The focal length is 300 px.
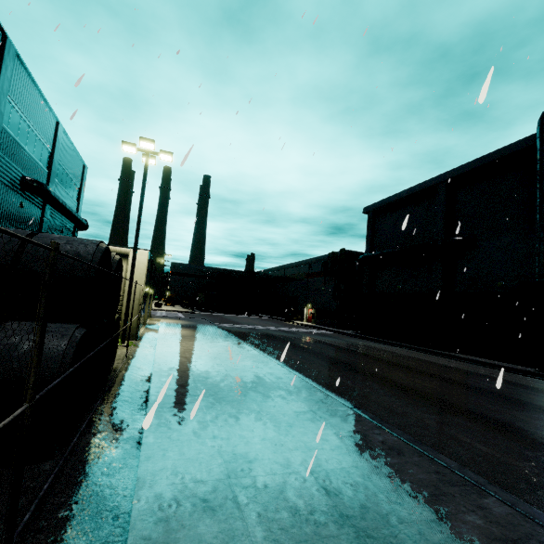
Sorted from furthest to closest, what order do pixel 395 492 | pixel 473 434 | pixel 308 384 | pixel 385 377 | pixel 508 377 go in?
pixel 508 377 → pixel 385 377 → pixel 308 384 → pixel 473 434 → pixel 395 492

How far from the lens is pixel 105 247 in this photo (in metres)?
6.36

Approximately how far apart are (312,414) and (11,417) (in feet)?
19.6

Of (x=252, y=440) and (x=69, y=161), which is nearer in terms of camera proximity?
(x=252, y=440)

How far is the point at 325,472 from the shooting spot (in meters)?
4.62

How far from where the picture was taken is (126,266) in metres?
16.4

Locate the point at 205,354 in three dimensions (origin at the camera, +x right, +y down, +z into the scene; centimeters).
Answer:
(-304, 377, 1338)

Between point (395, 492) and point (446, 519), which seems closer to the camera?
point (446, 519)

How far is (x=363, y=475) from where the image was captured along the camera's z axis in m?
4.63

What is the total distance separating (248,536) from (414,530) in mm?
2006

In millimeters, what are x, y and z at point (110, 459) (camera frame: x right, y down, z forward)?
(-2583, 3000, 4607)

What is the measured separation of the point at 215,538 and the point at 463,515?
10.6 feet

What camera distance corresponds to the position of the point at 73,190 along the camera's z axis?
28440 millimetres

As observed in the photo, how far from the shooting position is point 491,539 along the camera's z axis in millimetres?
3530

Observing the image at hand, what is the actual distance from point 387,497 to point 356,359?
13990 millimetres

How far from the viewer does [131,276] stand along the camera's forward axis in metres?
14.5

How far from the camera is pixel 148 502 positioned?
11.6 feet

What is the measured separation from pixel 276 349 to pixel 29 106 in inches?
854

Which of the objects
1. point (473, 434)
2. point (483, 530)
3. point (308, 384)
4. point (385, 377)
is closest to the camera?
point (483, 530)

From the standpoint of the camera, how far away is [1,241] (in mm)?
5364

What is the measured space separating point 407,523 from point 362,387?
782cm

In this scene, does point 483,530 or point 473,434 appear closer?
point 483,530

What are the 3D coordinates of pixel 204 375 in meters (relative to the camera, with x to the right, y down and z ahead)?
(-2.23, 3.43, 9.67)
